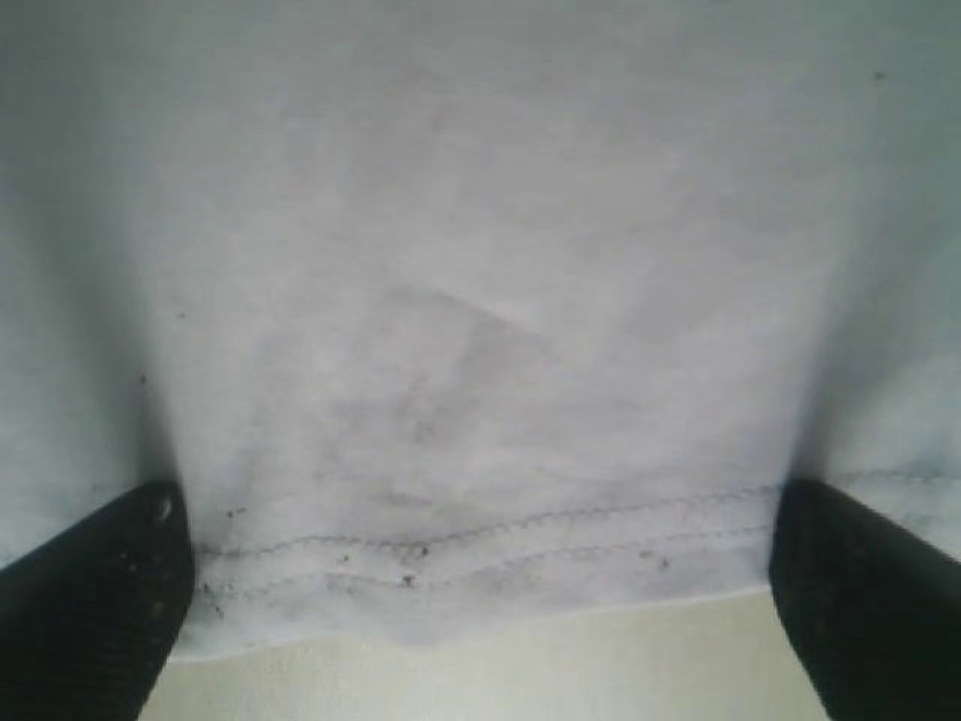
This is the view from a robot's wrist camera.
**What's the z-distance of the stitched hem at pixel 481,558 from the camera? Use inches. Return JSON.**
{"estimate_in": 4.8}

